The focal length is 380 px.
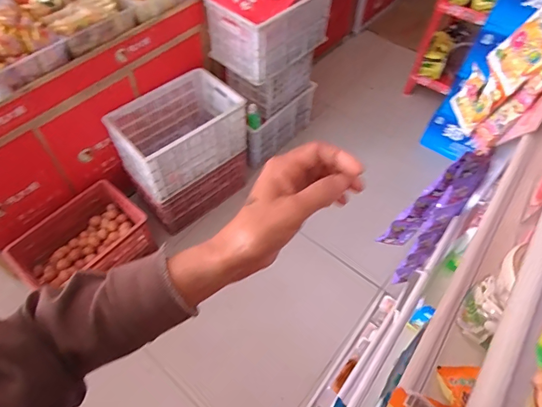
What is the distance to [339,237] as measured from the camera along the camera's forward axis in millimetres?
2665

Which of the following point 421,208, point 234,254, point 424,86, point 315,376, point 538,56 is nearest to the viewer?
point 234,254

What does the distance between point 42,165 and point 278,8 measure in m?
1.061

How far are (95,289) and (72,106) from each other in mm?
1171

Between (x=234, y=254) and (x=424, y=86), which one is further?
(x=424, y=86)

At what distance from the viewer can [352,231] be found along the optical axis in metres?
2.643

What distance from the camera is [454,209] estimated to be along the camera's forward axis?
0.946m

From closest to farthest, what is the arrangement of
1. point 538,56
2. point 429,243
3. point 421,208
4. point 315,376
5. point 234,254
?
point 234,254 < point 538,56 < point 421,208 < point 429,243 < point 315,376

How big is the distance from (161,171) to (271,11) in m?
0.732

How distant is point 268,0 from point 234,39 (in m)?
0.196

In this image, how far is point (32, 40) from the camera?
3.653 feet

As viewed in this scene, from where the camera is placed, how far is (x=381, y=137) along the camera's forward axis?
7.986 feet

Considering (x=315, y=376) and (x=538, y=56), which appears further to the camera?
(x=315, y=376)

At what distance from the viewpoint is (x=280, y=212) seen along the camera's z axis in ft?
0.995

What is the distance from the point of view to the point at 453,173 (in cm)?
84.2

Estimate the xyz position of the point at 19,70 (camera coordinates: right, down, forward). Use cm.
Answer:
(-77.9, -41.1, 111.0)

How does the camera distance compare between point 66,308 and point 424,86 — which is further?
point 424,86

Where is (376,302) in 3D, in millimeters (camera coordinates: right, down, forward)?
(392, 373, 1467)

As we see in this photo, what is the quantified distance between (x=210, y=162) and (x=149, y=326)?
123.1cm

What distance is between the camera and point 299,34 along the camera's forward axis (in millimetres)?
1544

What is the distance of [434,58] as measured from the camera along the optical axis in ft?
6.974

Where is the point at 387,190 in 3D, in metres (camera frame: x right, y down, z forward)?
(0.740, -0.082, 2.481)

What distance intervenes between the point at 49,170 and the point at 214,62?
87.9 centimetres
